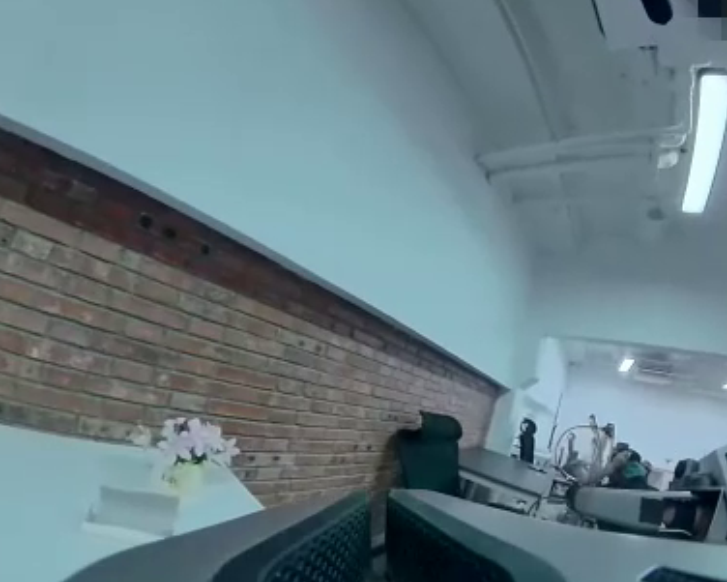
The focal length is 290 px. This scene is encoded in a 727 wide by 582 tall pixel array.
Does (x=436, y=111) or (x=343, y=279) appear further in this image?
(x=436, y=111)

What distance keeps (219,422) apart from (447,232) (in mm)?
1435

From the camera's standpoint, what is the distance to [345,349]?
1.253 metres

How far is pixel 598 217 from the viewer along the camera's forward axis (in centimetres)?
245.9

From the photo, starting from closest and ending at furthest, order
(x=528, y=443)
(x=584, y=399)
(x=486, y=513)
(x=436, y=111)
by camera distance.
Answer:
(x=486, y=513)
(x=436, y=111)
(x=528, y=443)
(x=584, y=399)

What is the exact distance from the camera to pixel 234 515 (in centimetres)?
49.8

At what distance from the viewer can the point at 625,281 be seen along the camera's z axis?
239.7 centimetres

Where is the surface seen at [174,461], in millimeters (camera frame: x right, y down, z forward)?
(-397, 335, 476)

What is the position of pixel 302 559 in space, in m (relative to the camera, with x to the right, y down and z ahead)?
(-0.017, 0.069, 0.056)

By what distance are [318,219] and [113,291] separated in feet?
2.152

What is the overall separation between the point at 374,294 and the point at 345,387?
0.437 m

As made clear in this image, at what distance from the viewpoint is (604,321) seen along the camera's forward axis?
7.894 ft

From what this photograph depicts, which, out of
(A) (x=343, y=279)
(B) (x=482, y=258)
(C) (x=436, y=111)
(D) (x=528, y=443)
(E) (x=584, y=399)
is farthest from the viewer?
(E) (x=584, y=399)

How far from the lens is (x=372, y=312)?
1.243 meters

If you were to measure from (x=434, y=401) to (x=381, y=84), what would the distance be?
1803 millimetres

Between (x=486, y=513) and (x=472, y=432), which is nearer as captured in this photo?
(x=486, y=513)

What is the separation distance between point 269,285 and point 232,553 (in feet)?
3.308

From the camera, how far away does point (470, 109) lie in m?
1.908

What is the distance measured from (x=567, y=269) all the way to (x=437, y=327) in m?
2.275

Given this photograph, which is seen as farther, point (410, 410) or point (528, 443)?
point (528, 443)

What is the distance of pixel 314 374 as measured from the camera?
3.711ft

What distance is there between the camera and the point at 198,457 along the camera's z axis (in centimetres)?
52.1

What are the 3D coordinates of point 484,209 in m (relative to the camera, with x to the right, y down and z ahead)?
(0.851, -0.599, 2.015)
